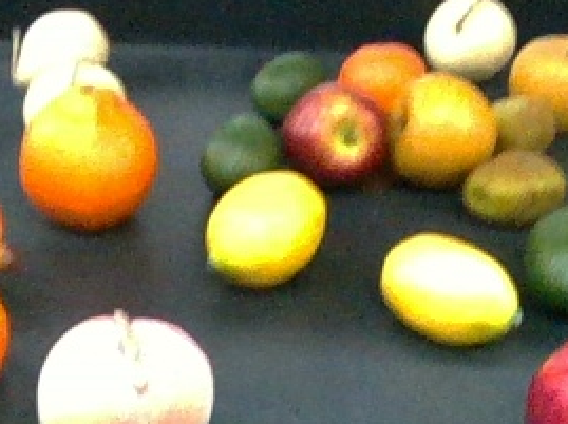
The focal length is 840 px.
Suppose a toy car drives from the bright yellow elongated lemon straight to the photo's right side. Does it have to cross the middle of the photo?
no
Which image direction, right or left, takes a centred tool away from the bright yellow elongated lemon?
left
